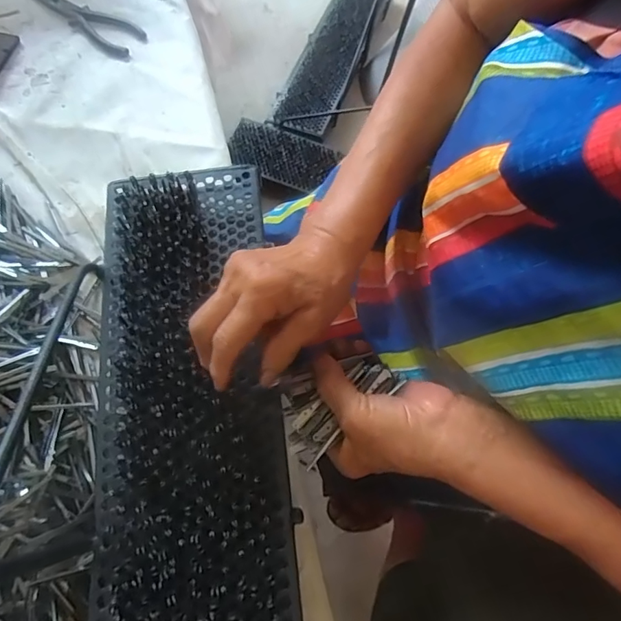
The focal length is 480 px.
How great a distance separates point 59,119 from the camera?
52.6 cm

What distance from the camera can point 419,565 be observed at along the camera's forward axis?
521 mm

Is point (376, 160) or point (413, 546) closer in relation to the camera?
point (376, 160)

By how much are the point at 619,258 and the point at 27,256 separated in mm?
490

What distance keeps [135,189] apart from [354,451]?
0.299 metres

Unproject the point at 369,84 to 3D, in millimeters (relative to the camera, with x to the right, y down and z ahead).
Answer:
(158, -623, 1264)

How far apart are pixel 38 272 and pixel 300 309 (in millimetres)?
306

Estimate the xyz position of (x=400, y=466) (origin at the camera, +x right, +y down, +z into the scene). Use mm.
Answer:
(56, 96, 323)

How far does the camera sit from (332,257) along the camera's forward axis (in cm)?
33.0

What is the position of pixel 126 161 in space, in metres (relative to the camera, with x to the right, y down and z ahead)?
(-0.211, -0.173, 0.517)

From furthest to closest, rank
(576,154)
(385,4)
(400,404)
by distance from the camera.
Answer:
(385,4)
(400,404)
(576,154)

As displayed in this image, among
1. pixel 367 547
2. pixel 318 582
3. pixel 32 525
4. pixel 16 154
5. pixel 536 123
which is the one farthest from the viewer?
pixel 367 547

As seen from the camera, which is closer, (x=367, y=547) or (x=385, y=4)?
(x=367, y=547)

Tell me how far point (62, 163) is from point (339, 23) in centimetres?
99.6

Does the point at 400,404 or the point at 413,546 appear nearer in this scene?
the point at 400,404

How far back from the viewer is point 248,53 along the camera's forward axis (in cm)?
124.9

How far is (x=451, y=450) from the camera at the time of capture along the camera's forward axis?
1.032 ft

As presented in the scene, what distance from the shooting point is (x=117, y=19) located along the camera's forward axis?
0.583 m

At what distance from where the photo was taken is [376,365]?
371mm

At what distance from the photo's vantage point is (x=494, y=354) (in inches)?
11.62

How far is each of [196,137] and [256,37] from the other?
955mm

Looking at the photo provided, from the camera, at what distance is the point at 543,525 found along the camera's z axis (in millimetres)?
309

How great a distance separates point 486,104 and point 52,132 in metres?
0.492
